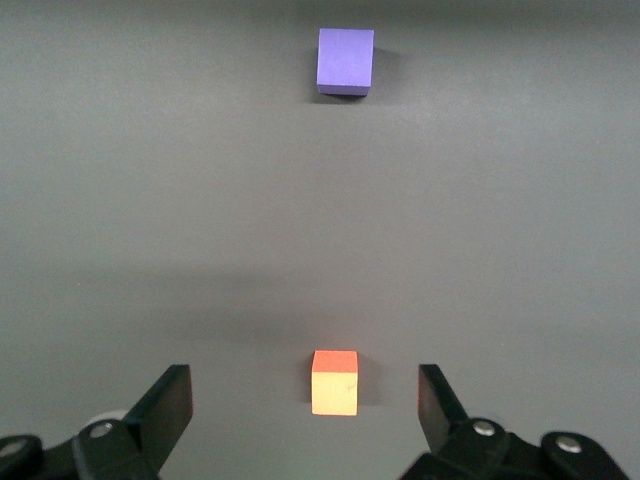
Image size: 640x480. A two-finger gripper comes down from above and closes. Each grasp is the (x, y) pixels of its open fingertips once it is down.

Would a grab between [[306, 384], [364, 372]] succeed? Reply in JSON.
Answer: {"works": true}

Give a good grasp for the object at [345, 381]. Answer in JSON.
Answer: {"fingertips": [[307, 380], [363, 382]]}

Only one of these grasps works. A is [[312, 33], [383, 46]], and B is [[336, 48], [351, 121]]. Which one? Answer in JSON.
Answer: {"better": "A", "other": "finger_hits_object"}

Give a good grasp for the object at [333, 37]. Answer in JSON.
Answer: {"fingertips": [[312, 63], [379, 68]]}

